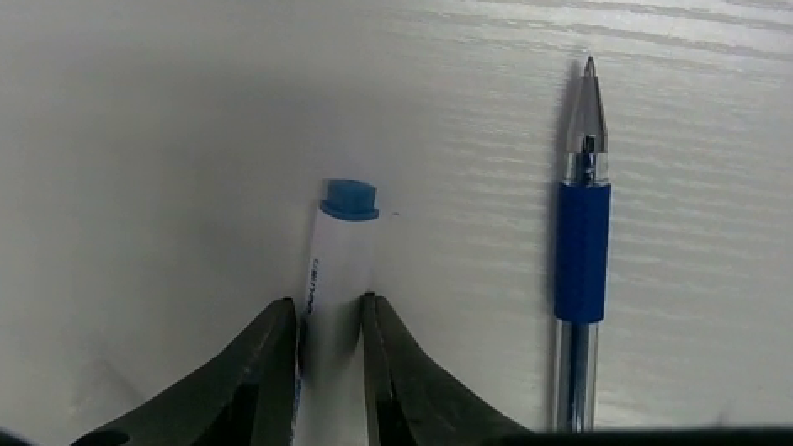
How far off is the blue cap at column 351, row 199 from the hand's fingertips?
approx. 1.0 inches
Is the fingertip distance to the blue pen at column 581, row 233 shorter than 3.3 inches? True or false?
true
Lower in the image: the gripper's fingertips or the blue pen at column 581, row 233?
the gripper's fingertips
